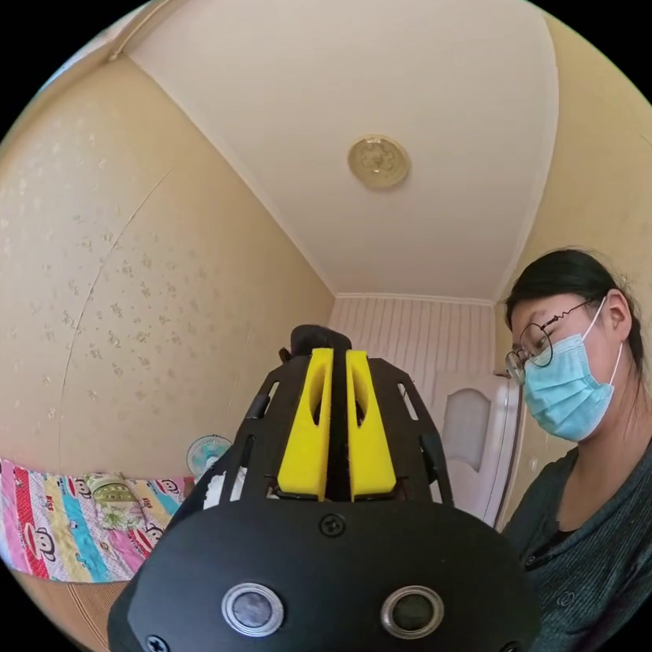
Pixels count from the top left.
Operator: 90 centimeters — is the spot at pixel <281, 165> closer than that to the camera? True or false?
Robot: false
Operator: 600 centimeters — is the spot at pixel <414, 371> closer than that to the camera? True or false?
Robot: true
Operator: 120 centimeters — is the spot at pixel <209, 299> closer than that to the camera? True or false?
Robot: false
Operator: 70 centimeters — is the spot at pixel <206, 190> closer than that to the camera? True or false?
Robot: false
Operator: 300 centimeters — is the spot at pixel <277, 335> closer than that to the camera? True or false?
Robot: true
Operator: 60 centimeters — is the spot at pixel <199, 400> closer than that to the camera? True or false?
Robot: false
